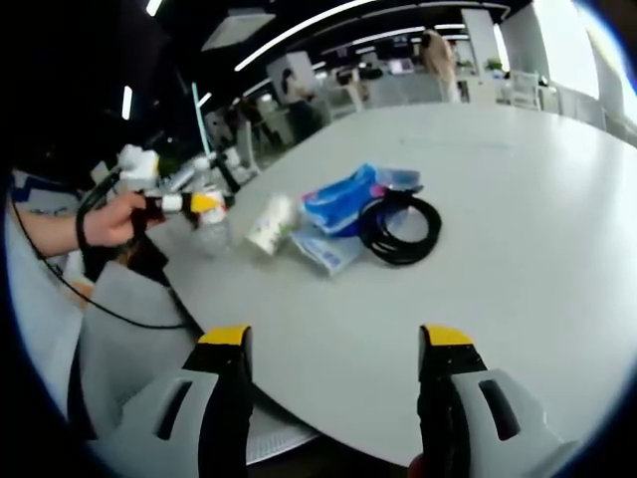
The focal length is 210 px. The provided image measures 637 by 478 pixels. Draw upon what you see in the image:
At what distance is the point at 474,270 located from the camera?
178 millimetres

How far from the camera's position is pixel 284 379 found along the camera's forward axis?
16.2cm

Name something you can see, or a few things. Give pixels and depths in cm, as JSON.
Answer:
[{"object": "pale flat wipe pack", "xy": [325, 254], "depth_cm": 25.3}]

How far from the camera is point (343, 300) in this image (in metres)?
0.213

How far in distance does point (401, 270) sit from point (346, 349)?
100 mm

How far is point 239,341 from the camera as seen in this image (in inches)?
3.31

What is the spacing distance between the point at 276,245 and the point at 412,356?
221 millimetres

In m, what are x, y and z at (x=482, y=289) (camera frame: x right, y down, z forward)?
(0.149, 0.054, 0.160)

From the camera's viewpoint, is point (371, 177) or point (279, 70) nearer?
point (371, 177)

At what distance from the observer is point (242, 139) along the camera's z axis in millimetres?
1468

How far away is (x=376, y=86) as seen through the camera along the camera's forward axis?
3.203 ft

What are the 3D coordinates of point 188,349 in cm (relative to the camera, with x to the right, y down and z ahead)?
(-20.3, 16.8, 22.3)

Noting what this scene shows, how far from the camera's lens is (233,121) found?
3885 mm

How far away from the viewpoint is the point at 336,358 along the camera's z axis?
0.166m

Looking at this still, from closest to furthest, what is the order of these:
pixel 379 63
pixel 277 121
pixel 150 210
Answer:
pixel 150 210 < pixel 379 63 < pixel 277 121

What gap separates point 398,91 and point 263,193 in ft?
3.211

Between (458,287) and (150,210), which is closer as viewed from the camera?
(458,287)

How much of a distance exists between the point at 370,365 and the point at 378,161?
0.395 meters
